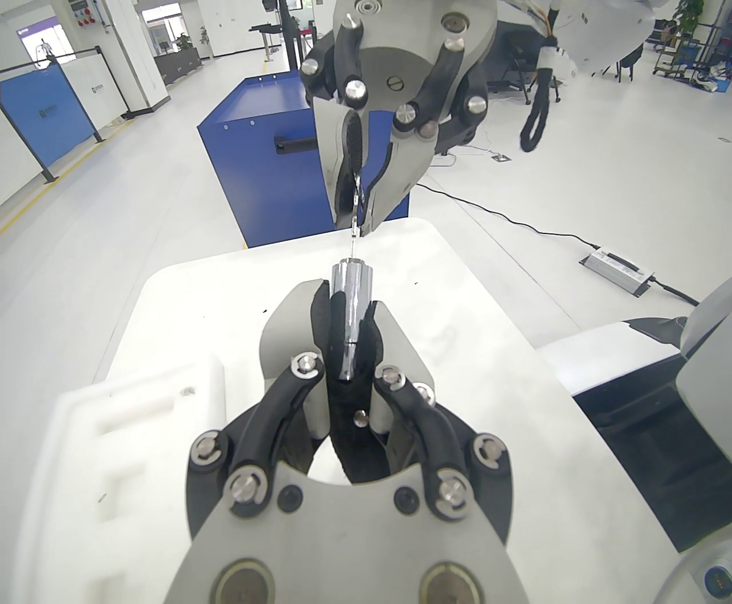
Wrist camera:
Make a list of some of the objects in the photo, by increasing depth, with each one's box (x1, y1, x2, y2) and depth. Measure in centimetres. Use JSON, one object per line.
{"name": "white foam tray", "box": [13, 357, 225, 604], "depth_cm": 23.6}
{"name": "blue metal cabinet", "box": [198, 71, 392, 247], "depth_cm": 57.4}
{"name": "silver power adapter", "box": [580, 247, 654, 297], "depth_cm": 111.2}
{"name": "black office chair", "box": [501, 30, 561, 105], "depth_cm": 303.6}
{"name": "green potted plant", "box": [176, 33, 193, 50], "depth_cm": 492.1}

